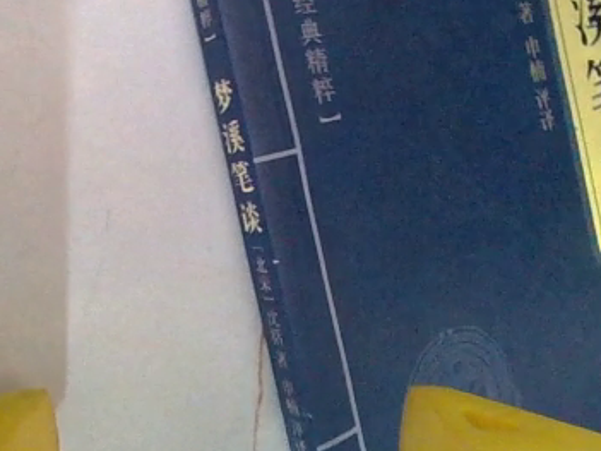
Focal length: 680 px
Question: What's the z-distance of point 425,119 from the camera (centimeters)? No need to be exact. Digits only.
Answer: 13

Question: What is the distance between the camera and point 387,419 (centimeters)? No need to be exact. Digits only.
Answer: 13

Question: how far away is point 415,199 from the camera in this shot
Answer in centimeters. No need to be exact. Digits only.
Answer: 13

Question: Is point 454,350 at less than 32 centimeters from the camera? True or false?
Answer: True.

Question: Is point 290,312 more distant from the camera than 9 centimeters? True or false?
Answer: True.

